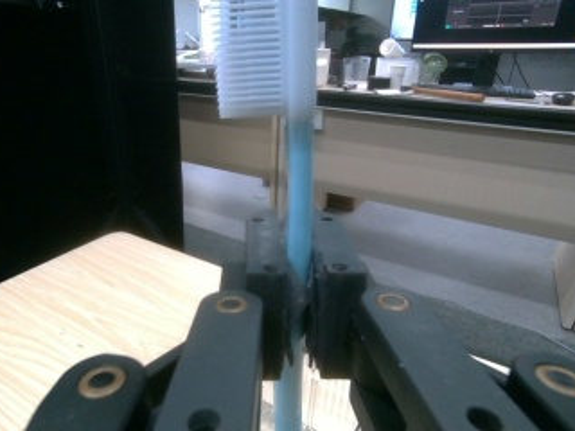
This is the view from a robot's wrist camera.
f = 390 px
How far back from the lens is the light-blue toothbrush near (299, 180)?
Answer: About 8.3 cm.
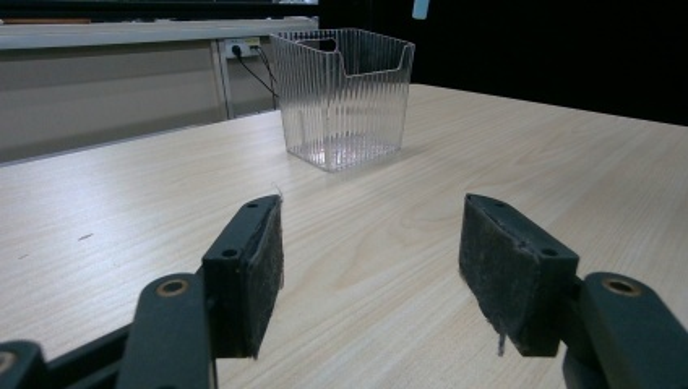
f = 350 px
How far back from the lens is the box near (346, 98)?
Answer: About 29.8 cm.
